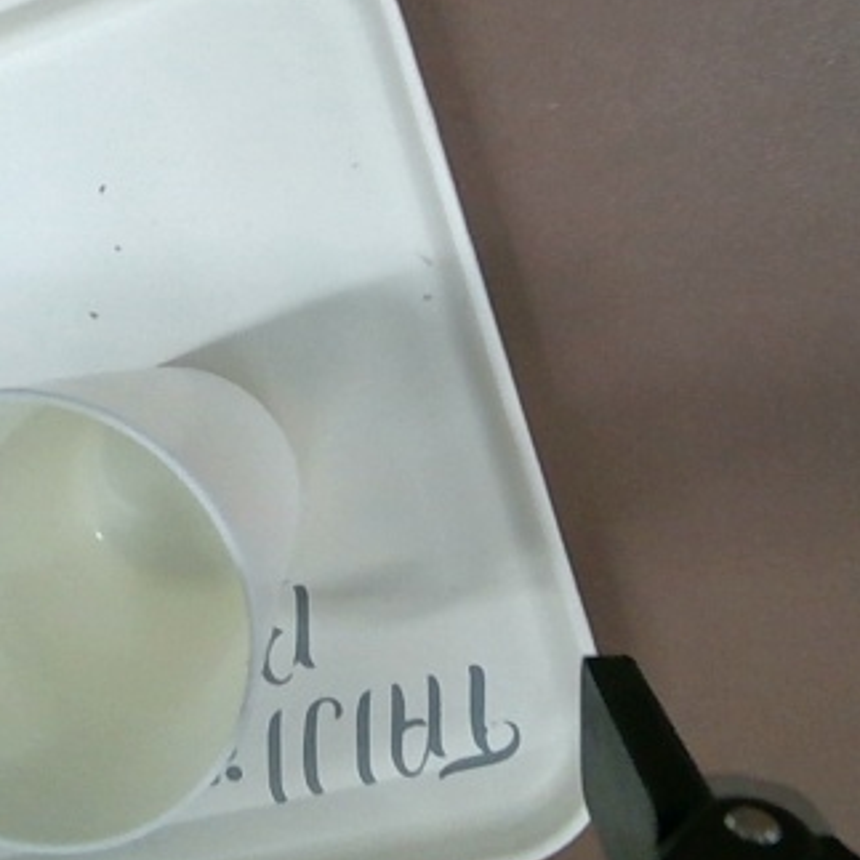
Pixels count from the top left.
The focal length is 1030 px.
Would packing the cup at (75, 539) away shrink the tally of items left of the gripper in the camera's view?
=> Yes
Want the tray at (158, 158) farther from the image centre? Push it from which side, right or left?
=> Right
